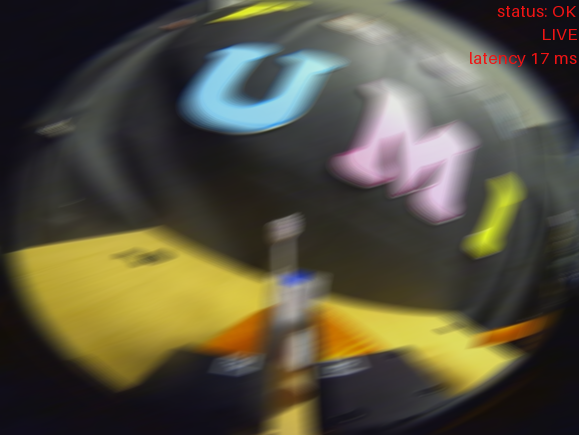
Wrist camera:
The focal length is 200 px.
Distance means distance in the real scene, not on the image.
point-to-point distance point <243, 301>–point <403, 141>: 49.8 centimetres
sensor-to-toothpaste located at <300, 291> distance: 14.2 centimetres
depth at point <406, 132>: 33.3 centimetres
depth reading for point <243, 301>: 32.5 centimetres
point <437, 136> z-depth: 32.8 centimetres
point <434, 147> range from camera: 33.5 centimetres
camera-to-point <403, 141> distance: 33.8 centimetres
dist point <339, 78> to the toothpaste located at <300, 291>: 46.6 centimetres
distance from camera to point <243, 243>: 43.1 centimetres
